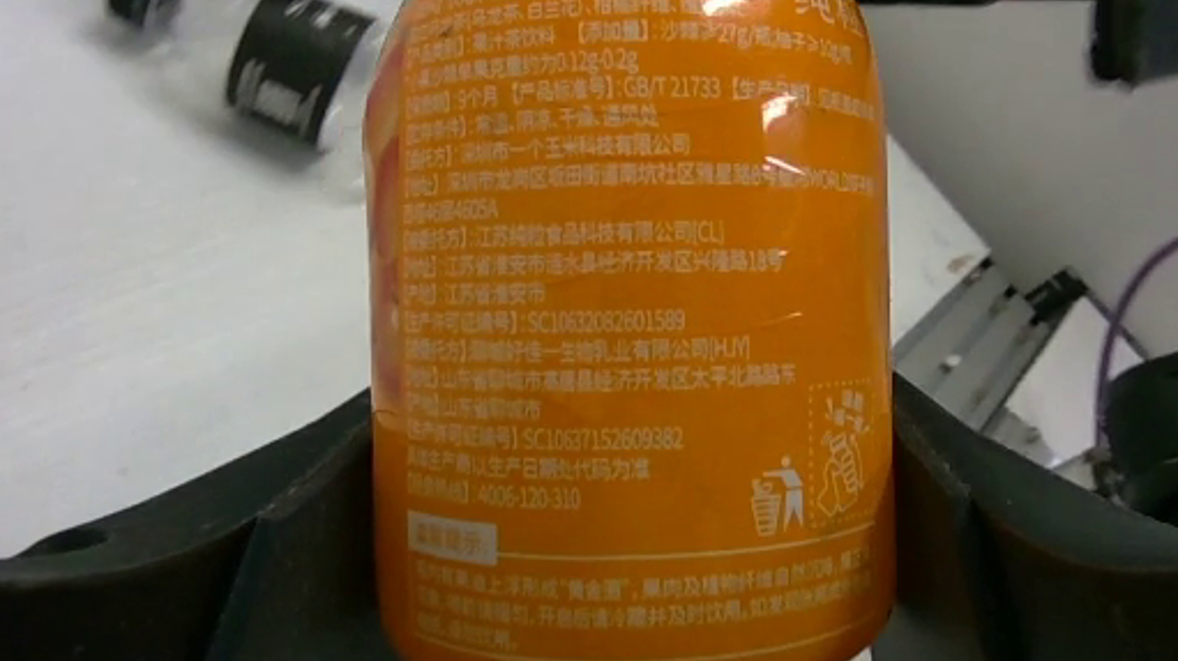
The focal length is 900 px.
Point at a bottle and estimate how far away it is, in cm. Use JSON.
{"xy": [625, 137], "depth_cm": 8.5}
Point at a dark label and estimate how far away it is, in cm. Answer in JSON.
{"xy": [298, 44], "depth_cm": 36.0}
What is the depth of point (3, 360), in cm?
28.7
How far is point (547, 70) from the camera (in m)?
0.087
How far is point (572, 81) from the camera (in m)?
0.086
